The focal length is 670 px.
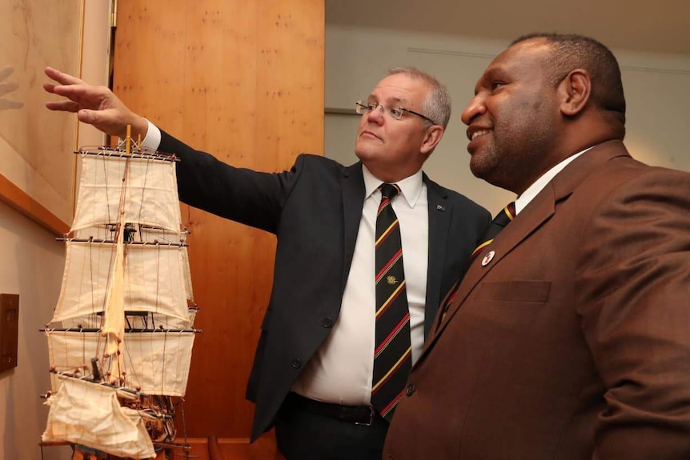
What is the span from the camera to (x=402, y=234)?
214 cm

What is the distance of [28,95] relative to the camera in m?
1.42

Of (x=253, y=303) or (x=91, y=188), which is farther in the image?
(x=253, y=303)

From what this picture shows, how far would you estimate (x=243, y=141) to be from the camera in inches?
114

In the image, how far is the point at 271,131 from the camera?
291cm

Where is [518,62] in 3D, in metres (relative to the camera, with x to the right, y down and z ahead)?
(0.39, -0.38, 1.52)

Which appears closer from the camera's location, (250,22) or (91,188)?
(91,188)

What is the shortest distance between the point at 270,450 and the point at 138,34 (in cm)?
181

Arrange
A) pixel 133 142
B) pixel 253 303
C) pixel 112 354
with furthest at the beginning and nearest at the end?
pixel 253 303 > pixel 133 142 > pixel 112 354

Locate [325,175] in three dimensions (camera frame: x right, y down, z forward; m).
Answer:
(-0.07, -0.18, 2.24)

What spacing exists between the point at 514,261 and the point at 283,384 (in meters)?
0.92

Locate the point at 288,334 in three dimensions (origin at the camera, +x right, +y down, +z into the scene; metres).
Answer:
(-0.17, 0.31, 1.97)

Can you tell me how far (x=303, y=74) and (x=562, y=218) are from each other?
77.7 inches

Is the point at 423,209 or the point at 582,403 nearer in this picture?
the point at 582,403

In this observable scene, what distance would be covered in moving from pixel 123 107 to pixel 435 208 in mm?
1038

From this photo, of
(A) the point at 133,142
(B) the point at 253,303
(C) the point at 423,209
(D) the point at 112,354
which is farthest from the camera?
(B) the point at 253,303

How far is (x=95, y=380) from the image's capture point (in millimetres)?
1303

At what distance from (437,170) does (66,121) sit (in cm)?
326

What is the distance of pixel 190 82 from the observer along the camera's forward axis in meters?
2.88

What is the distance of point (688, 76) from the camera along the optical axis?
535cm

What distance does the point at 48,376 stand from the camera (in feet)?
5.81

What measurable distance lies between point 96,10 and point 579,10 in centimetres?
361

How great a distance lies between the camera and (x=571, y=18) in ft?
16.0
